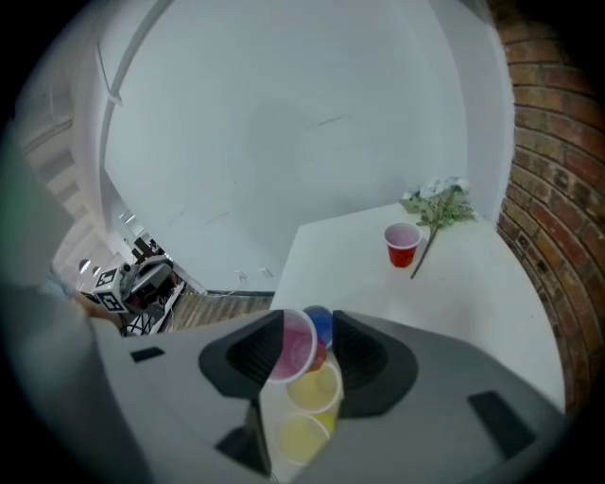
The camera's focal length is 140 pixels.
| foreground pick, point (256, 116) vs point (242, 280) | Point (256, 116). |
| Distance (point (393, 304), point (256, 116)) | 69.4 cm. |
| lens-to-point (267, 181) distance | 57.7 cm. |
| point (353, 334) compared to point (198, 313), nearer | Point (353, 334). |
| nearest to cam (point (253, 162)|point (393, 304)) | Point (393, 304). |
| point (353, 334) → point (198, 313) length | 249.5 cm. |
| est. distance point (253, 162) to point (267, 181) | 10.3 cm. |
